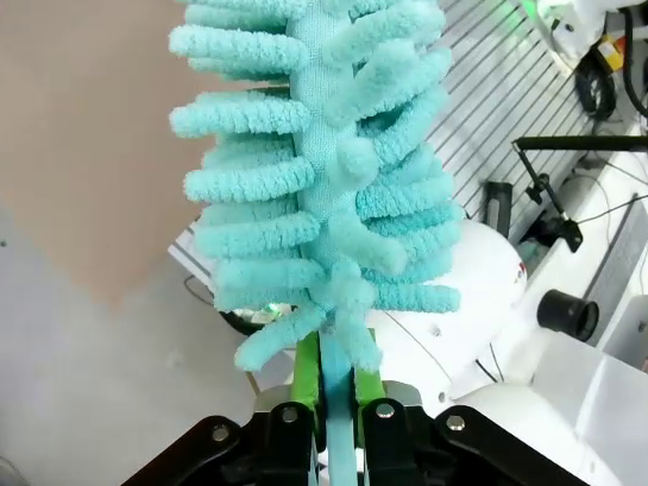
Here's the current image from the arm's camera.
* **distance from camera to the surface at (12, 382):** 119.4 centimeters
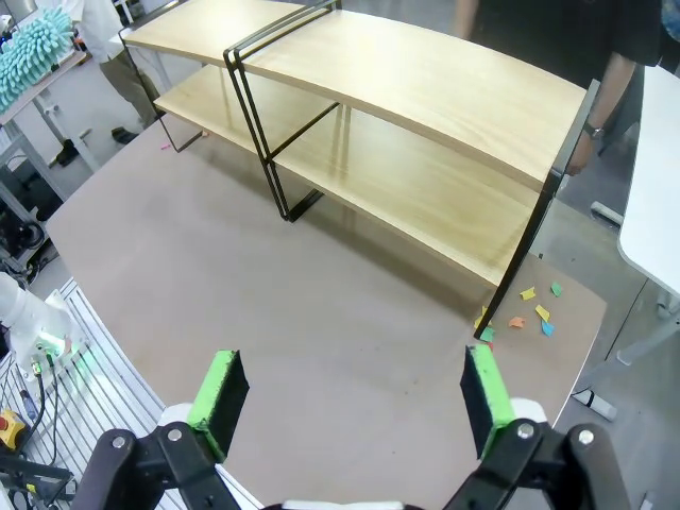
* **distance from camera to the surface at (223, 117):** 67.6 centimeters
